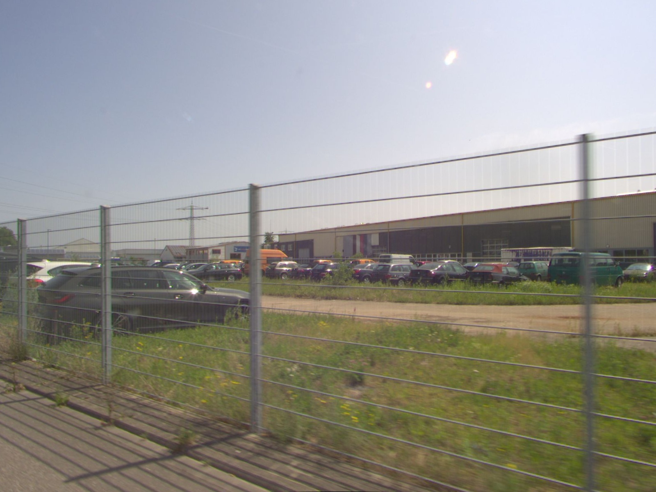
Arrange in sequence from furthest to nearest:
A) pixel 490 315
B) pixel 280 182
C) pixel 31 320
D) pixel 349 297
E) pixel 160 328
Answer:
pixel 349 297 → pixel 490 315 → pixel 160 328 → pixel 31 320 → pixel 280 182

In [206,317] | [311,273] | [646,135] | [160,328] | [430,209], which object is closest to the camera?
[646,135]

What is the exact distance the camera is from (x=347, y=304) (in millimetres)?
16152

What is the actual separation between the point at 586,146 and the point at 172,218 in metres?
3.63

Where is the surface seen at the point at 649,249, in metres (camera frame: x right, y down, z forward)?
(33.16, 0.32, 40.90)

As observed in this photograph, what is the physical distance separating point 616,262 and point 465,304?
14.3m

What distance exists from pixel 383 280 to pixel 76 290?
1731 cm

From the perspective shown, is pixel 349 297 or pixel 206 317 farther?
pixel 349 297

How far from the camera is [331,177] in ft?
9.76

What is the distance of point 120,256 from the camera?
15.3 feet

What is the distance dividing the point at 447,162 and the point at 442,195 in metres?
0.20

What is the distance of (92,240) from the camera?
5.13m

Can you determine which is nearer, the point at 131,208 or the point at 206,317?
the point at 131,208

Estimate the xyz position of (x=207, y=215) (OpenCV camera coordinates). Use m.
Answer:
(-1.14, -0.28, 3.84)

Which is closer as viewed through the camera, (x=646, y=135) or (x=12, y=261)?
(x=646, y=135)

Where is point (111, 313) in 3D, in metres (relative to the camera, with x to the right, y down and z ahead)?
(-2.57, 0.78, 4.82)

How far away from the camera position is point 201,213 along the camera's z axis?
12.5ft

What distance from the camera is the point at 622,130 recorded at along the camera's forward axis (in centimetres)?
196

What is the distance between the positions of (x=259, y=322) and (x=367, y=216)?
7144 mm

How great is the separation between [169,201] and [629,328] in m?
11.6

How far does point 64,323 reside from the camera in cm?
582

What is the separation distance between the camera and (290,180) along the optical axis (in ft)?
10.7

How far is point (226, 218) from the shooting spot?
3735 mm
